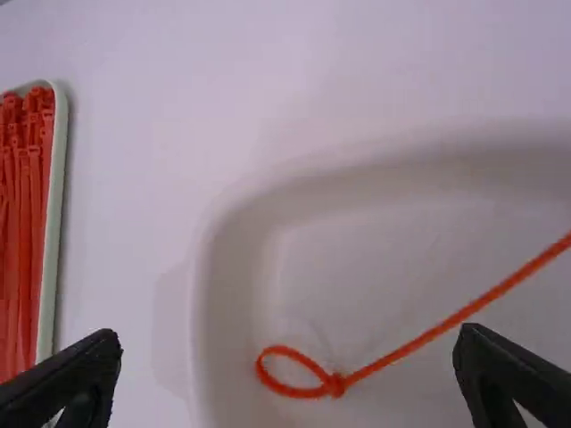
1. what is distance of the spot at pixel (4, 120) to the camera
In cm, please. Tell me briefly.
The spot at pixel (4, 120) sits about 31 centimeters away.
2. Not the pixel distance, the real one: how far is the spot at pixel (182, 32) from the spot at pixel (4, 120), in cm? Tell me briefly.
It's about 19 centimeters.
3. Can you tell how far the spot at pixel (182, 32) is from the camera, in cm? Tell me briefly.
It's 25 centimeters away.
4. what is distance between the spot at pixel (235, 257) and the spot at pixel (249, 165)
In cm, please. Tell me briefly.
About 6 centimeters apart.
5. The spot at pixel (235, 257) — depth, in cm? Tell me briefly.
It's 18 centimeters away.
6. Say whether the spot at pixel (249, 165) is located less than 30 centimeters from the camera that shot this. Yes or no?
yes
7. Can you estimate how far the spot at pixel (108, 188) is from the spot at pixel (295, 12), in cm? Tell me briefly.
Somewhere around 18 centimeters.
